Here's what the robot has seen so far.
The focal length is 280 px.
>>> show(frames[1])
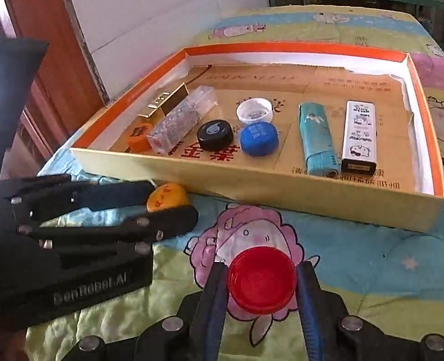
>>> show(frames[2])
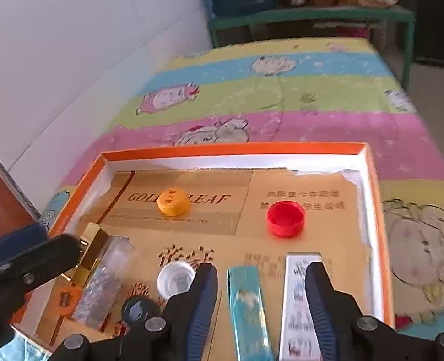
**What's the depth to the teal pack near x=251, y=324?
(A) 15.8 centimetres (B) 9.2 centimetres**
A

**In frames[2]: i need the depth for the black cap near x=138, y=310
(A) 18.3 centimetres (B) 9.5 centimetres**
A

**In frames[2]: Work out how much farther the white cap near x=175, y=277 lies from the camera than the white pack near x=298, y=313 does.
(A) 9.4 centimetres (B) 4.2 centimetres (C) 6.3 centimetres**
B

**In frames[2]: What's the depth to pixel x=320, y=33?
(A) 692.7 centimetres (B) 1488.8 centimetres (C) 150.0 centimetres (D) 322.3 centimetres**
C

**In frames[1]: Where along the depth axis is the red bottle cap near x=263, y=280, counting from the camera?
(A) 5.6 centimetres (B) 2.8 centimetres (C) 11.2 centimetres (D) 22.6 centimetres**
C

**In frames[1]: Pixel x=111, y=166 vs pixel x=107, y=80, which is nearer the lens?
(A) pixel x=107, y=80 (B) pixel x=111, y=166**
B

